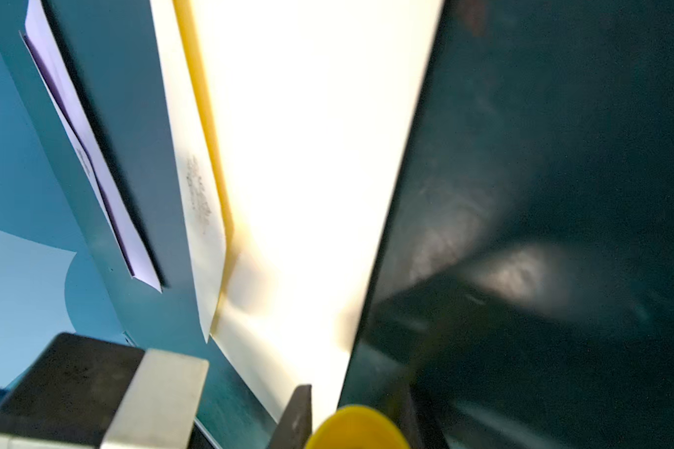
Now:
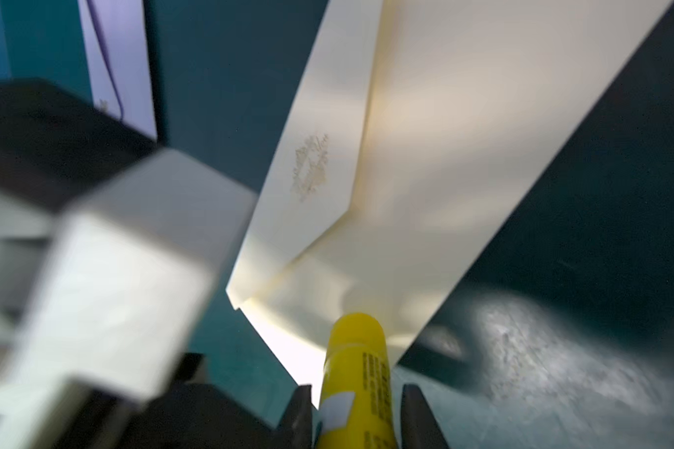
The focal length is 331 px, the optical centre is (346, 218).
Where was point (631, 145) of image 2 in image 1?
[518, 85]
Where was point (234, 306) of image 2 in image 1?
[206, 338]
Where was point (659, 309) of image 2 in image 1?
[625, 367]
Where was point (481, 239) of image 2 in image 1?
[366, 261]
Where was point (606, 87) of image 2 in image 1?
out of view
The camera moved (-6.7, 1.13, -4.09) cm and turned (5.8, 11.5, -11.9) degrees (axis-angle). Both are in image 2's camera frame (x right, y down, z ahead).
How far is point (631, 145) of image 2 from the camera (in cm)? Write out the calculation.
Same point in image 1: (518, 85)
Lens distortion: small, but non-square pixels can throw off triangulation
Estimated depth ~ 10.0 cm
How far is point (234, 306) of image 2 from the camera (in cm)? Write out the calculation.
Same point in image 1: (206, 338)
Lens distortion: small, but non-square pixels can throw off triangulation
Estimated depth ~ 22.4 cm
